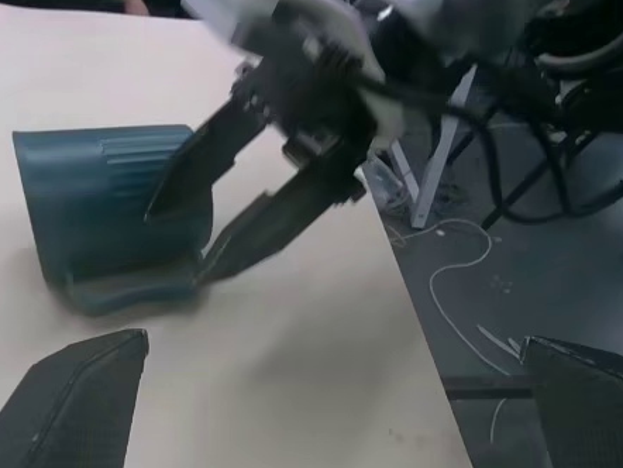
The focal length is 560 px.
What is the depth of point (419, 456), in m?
0.269
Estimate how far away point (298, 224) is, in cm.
26.1
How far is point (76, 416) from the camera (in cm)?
7.0
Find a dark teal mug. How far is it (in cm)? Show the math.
Position in the image: (90, 181)
Edges: (105, 128), (135, 302)
Size in the image = √((135 - 105)² + (302 - 128)²) = 177 px
Real size ≈ 9.4 cm
Depth = focal length · real size / size in the image = 560 · 9.4 / 177 = 29.7 cm
